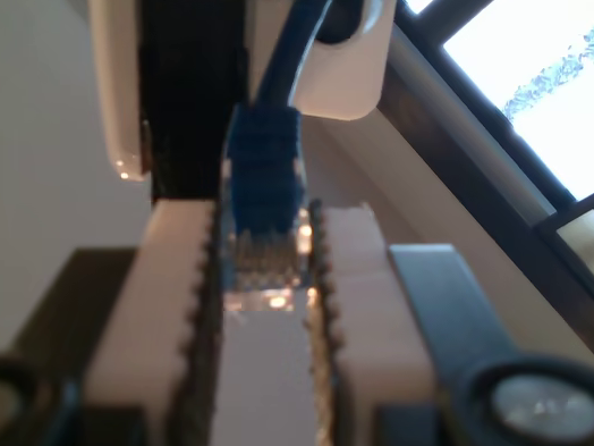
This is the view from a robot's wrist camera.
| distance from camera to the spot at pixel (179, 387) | 7.7 centimetres |
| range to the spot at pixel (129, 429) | 7.2 centimetres |
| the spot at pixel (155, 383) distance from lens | 7.8 centimetres |
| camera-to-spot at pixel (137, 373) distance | 8.0 centimetres |
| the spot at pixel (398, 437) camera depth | 7.2 centimetres |
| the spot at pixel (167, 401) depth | 7.6 centimetres |
